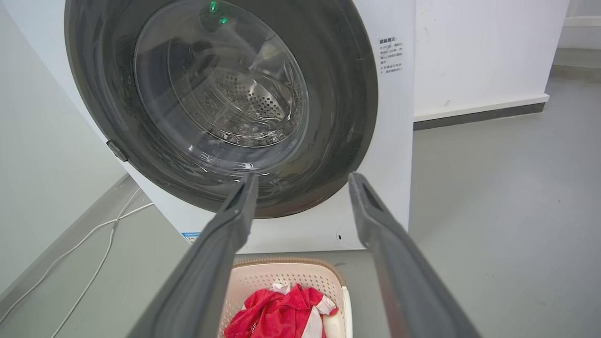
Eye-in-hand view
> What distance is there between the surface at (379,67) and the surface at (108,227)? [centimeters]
Around 132 cm, point to point.
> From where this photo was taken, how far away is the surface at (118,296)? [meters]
Approximately 0.73 m.
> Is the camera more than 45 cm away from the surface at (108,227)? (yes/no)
yes
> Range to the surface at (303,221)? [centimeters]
Roughly 57 cm.
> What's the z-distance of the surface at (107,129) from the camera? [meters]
Somewhere near 0.44 m.
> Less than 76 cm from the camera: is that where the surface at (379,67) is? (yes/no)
yes
